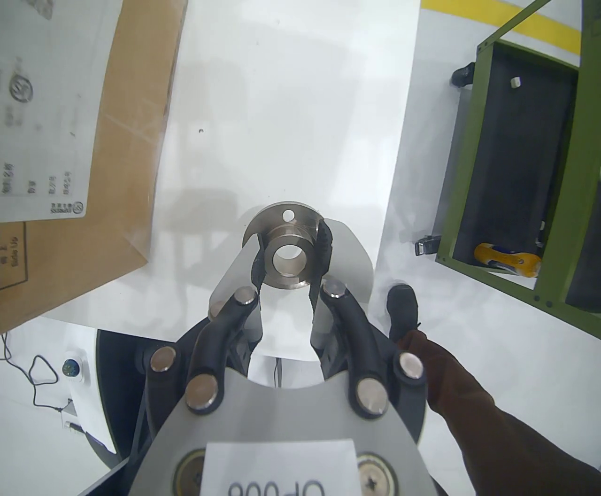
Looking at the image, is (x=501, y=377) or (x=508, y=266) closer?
(x=508, y=266)

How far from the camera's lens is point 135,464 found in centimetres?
52.2

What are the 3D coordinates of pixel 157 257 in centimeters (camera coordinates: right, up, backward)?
(-12.5, -1.5, -20.9)

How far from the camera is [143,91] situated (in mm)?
151

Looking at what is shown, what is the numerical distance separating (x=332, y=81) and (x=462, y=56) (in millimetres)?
890

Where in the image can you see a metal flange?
(286, 260)

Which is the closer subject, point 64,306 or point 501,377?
point 64,306

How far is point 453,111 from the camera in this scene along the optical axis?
2.364 ft

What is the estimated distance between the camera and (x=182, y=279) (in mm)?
212

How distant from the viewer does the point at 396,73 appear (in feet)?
0.574

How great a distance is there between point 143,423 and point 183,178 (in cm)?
74.4

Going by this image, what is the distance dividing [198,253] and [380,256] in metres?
0.729

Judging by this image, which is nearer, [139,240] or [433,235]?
[139,240]

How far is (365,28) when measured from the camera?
169 millimetres

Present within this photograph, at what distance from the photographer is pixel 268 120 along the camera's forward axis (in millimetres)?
185

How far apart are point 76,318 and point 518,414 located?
1.662 m

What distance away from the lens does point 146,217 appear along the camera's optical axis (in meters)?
0.193

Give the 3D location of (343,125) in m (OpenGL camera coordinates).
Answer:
(0.043, 0.096, -0.184)
